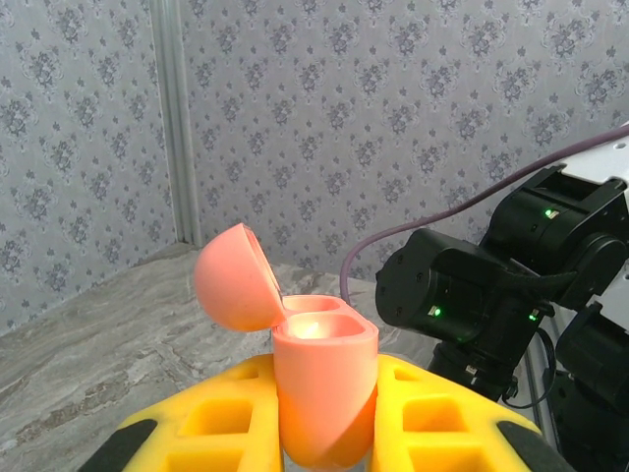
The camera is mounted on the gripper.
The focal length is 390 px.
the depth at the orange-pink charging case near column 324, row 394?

Somewhere near 7 cm.

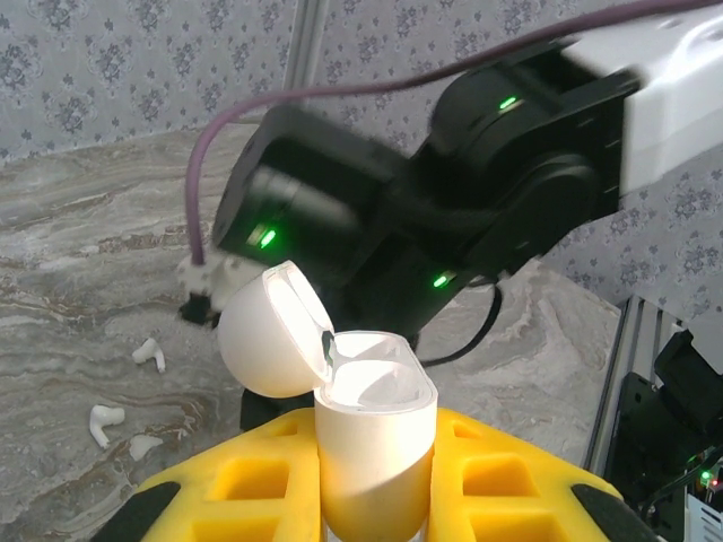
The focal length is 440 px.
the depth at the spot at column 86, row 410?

Somewhere near 33 cm.

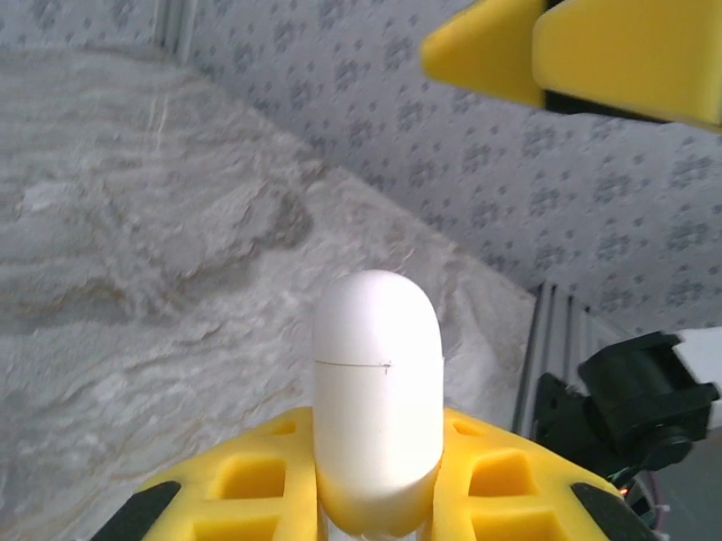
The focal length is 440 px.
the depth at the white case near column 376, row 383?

Somewhere near 6 cm.

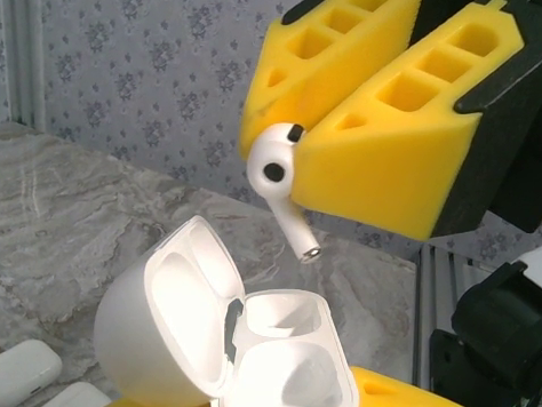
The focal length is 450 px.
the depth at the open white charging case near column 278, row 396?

Somewhere near 7 cm.

